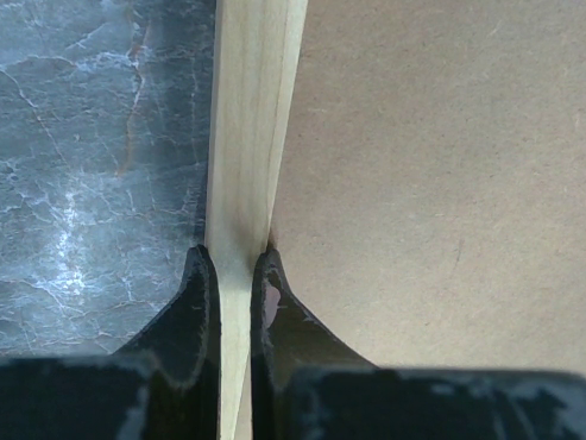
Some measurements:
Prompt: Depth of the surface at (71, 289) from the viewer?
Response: 0.159 meters

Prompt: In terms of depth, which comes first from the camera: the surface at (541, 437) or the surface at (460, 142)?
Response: the surface at (541, 437)

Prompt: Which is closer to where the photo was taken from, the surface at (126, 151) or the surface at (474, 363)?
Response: the surface at (126, 151)

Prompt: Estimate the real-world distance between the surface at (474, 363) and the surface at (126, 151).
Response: 0.165 meters

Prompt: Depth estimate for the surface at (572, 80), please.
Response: 0.125 meters

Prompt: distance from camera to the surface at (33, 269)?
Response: 0.149 meters

